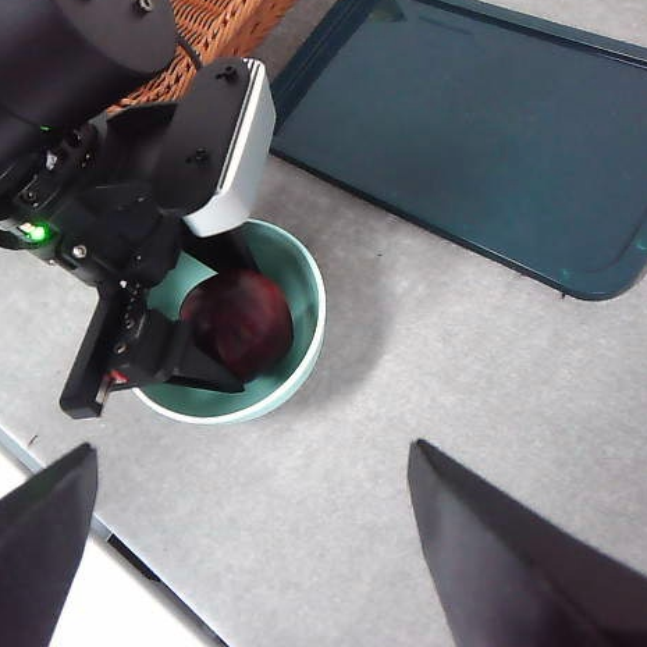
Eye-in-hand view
How far in front of the end effector tip, along its axis, is the plum located at (x=237, y=320)? Roughly is fine. Answer in a sentence. The along-axis distance from the fingertips to the plum located at (x=237, y=320) works out to 19 centimetres.
how far forward must the claw go to be level with the tray located at (x=490, y=131)
Roughly is fine. Answer in a sentence. The approach-axis offset between the TCP and the tray located at (x=490, y=131) is 30 centimetres.
Is the gripper more to the left than the tray located at (x=490, y=131) is? Yes.
Per the end effector's camera, does it need to go up or down to point at the tray located at (x=490, y=131)? Answer in a sentence. Seen from the hand camera, aiming at the tray located at (x=490, y=131) calls for a shift up.
